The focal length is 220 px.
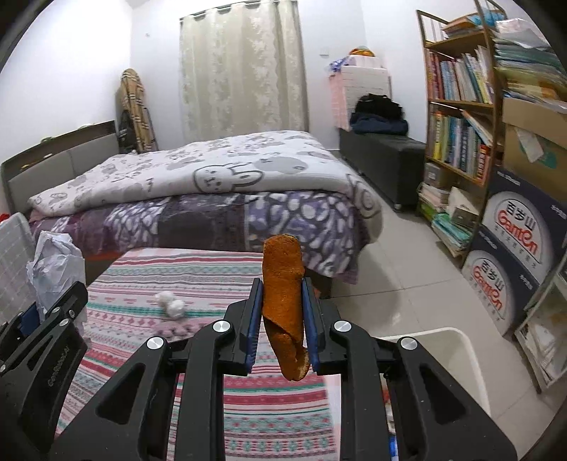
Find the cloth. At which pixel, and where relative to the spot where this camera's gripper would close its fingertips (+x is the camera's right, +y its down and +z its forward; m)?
(148, 284), offset (-0.305, 0.081, 0.285)

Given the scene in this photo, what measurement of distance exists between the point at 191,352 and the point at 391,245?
1017 millimetres

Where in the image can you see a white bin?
[456,357]

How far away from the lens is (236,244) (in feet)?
1.79

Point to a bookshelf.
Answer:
[460,116]

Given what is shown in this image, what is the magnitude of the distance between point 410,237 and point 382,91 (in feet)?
4.87

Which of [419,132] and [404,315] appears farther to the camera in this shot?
[419,132]

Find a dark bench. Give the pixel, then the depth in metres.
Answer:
(386, 156), 1.143 metres

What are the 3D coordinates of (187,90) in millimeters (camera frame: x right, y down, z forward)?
(-1161, -1699, 2036)

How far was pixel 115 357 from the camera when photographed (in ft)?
0.83

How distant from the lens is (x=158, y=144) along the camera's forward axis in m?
2.37

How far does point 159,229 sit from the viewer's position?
1.817 ft

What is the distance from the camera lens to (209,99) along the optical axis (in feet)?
6.96

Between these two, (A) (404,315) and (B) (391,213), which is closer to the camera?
(A) (404,315)

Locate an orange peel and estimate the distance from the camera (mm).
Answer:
(283,297), 109 mm

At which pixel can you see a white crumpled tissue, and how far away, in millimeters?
(170,304), 330 millimeters

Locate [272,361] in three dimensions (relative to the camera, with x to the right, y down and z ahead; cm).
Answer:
(-1.7, 18.7, 27.7)

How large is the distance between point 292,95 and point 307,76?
0.963 feet

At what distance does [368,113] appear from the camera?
60.27 inches

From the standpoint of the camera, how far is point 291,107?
214.7 cm

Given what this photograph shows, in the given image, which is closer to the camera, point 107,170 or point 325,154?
point 325,154

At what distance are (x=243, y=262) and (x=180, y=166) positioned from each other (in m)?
0.45

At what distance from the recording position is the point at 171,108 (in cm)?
214.5
